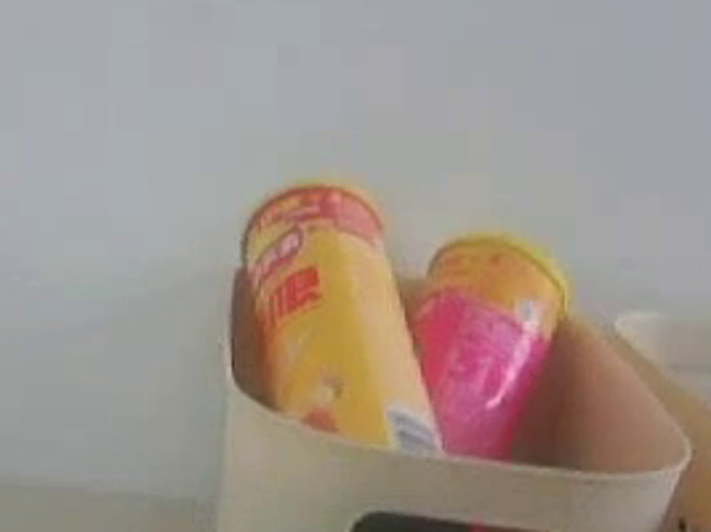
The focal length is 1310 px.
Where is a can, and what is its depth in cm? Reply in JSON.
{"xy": [320, 280], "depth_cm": 56.4}
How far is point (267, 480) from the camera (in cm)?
46.7
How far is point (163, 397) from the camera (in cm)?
68.4
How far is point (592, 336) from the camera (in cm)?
61.4
